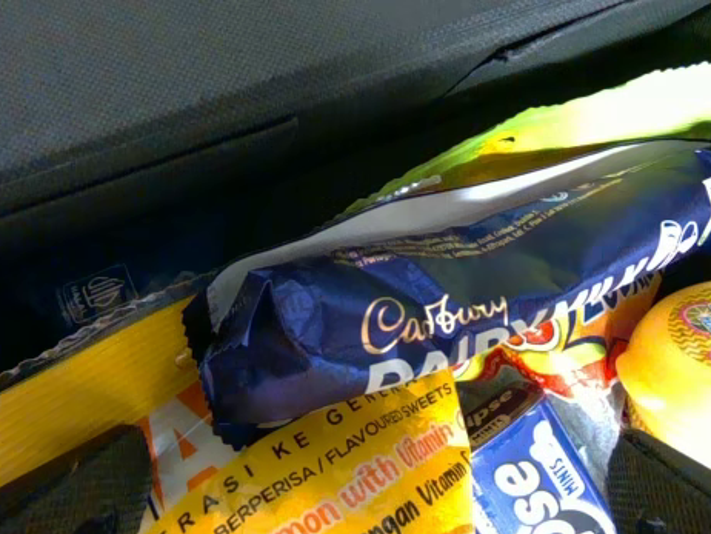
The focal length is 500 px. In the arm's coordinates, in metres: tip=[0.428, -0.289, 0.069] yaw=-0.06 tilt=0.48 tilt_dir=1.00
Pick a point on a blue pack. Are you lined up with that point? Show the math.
Blue pack: at (540, 507)
Going straight down, the gripper lands at: (360, 439)
Gap right in the image: about 0.053 m
Gap up in the image: about -0.029 m
Image right, in the arm's axes = (cos(yaw), sin(yaw)) = (cos(-0.06), sin(-0.06)) = (0.998, -0.060)
Image up, in the arm's axes = (-sin(yaw), cos(yaw)) = (0.060, 0.998)
Move = gap right * image right + gap up * image up = 0.053 * (0.998, -0.060) + (-0.029) * (0.060, 0.998) = (0.051, -0.032) m
Target = tip + move = (0.428, -0.289) + (0.051, -0.032) = (0.479, -0.321) m
Length of the move = sqrt(0.051^2 + (-0.032)^2) = 0.060 m
Lined up (within 0.02 m)? 0.060 >= 0.02, so no
